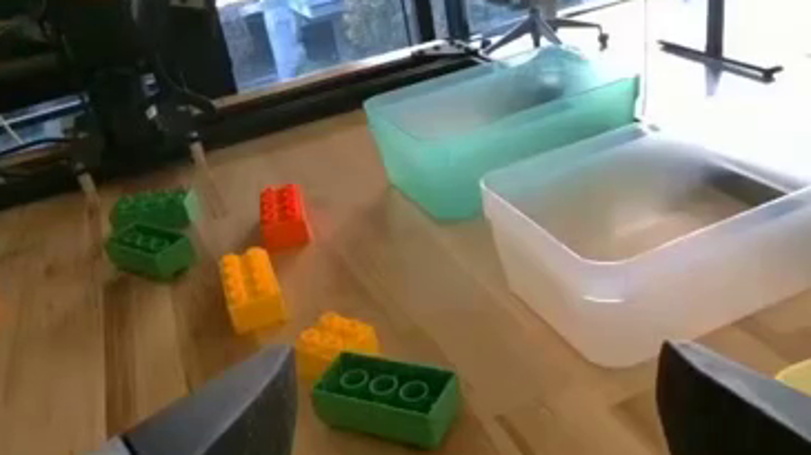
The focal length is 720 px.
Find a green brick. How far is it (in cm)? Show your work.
Pixel: (389, 400)
Opposite edges: (319, 382), (453, 413)
Size in pixels = sqrt((453 - 319)**2 + (413 - 382)**2) = 138 px
True size ~ 6.6 cm
Depth = focal length * true size / size in pixels = 720 * 6.6 / 138 = 34.4 cm
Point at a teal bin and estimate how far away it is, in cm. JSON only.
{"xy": [558, 114], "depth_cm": 51.4}
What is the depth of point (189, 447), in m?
0.072
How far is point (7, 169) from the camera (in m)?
0.715
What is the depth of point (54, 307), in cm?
49.8
